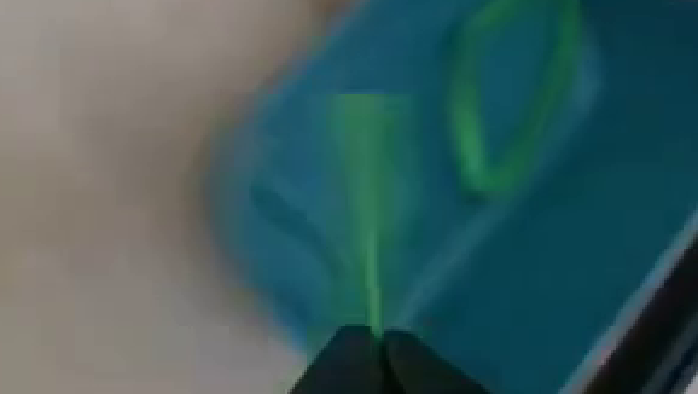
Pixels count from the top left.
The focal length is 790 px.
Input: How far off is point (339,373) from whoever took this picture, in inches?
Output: 3.5 inches
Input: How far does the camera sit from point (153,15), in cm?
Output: 19.7 centimetres
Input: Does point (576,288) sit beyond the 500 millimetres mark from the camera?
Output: no
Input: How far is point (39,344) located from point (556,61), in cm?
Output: 17.6 centimetres
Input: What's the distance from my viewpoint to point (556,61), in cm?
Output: 25.6 centimetres
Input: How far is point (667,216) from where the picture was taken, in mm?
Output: 220 millimetres
